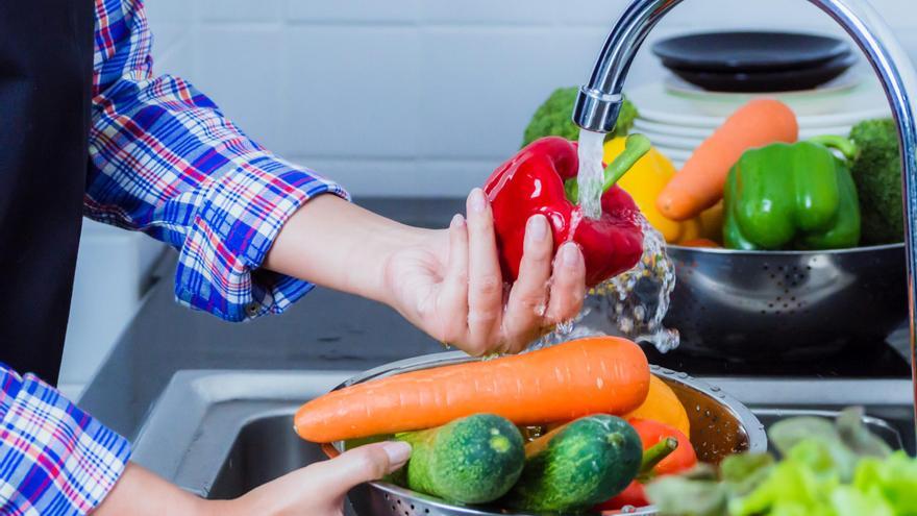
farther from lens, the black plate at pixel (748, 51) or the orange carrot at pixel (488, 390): The black plate
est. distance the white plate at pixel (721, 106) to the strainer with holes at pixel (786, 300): 37 cm
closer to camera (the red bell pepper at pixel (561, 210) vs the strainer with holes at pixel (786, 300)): The red bell pepper
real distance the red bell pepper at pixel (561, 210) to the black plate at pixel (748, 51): 68 cm
